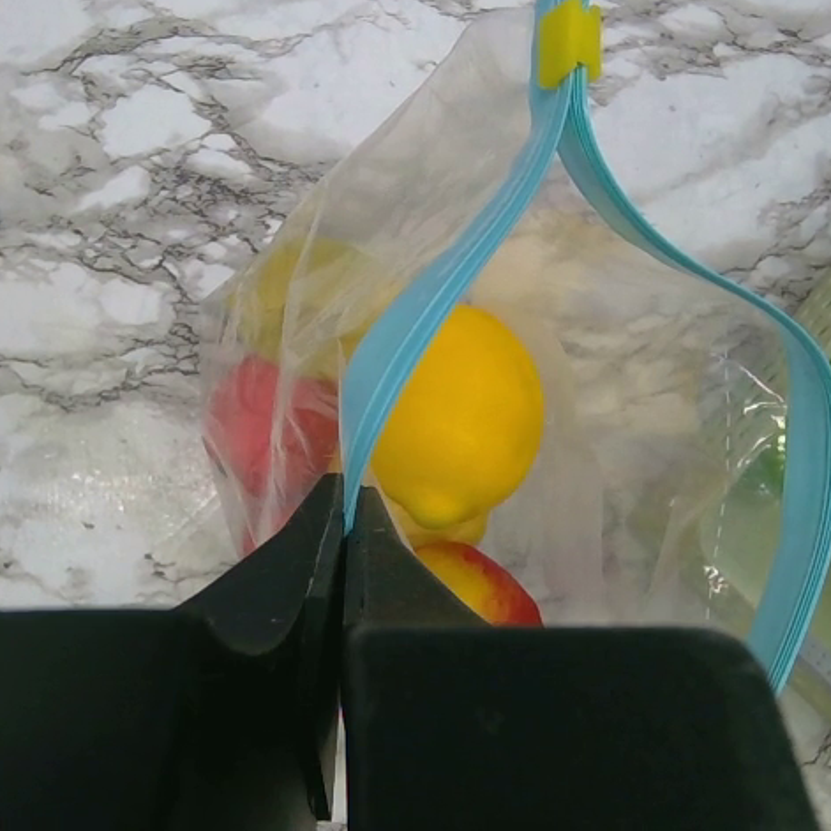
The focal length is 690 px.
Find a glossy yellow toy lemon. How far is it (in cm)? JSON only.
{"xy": [463, 434], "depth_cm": 22.6}
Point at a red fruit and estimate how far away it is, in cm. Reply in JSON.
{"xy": [466, 570], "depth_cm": 24.4}
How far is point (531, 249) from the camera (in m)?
0.397
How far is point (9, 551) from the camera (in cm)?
33.2
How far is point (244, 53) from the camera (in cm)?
39.0
